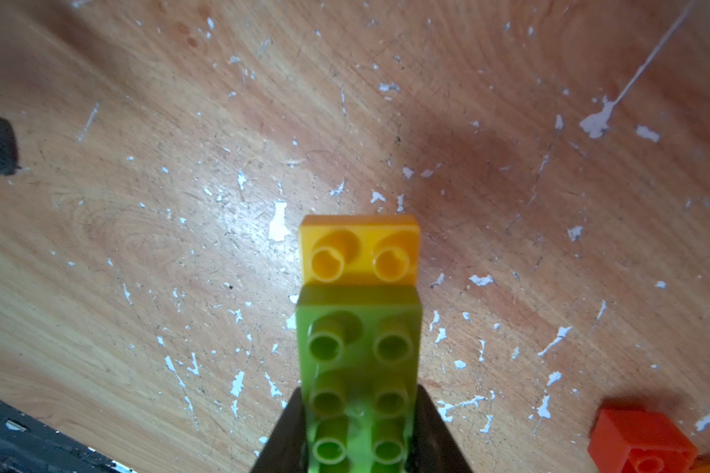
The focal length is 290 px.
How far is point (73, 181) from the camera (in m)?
0.141
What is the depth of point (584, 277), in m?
0.138
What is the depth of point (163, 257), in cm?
15.2
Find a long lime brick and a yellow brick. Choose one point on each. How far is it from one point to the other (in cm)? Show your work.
Long lime brick: at (359, 370), depth ~ 7.5 cm
Yellow brick: at (359, 249), depth ~ 7.4 cm
Difference in the image plane ~ 2.9 cm
Depth difference = 7.5 - 7.4 = 0.1 cm
Straight-line distance = sqrt(difference in the image plane**2 + depth difference**2) = sqrt(2.9**2 + 0.1**2) = 2.9 cm
